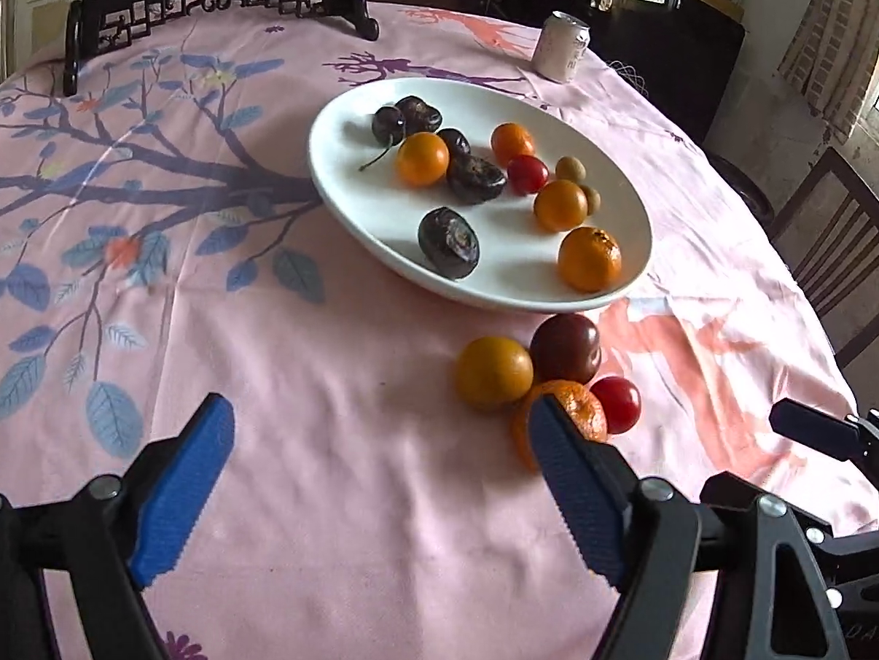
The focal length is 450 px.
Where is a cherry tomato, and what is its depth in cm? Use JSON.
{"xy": [619, 399], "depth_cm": 19.7}
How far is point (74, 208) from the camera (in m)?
0.259
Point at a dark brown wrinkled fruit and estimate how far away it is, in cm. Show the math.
Location: (450, 244)
Edges: (428, 212), (469, 273)
Apparent size = √((469 − 428)² + (273 − 212)²) = 73 px
Actual size ≈ 4.1 cm
Distance from the camera = focal length × actual size ÷ apparent size = 450 × 4.1 ÷ 73 = 25.3 cm
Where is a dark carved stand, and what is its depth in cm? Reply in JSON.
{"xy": [106, 17], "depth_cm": 38.5}
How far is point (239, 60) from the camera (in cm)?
41.7
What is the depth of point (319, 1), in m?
0.526
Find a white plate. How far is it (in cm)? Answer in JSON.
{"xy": [380, 211], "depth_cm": 28.5}
